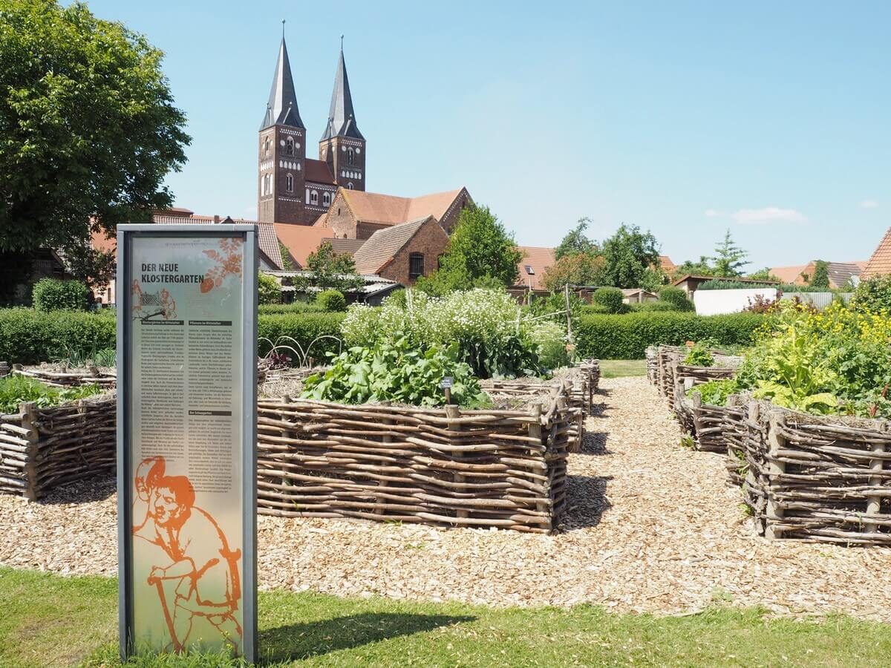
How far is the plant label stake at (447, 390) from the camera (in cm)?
594.5
